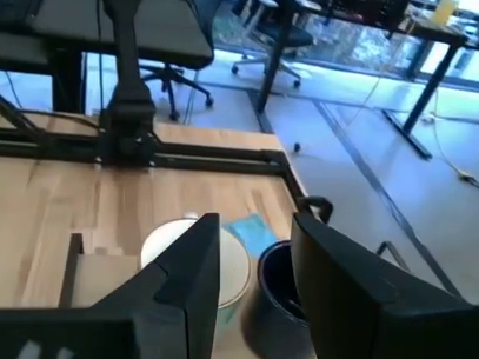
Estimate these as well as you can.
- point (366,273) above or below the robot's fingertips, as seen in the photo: below
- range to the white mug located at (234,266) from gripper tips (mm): 220
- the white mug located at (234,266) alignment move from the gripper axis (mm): left by 2 and down by 137
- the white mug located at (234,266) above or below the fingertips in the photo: below
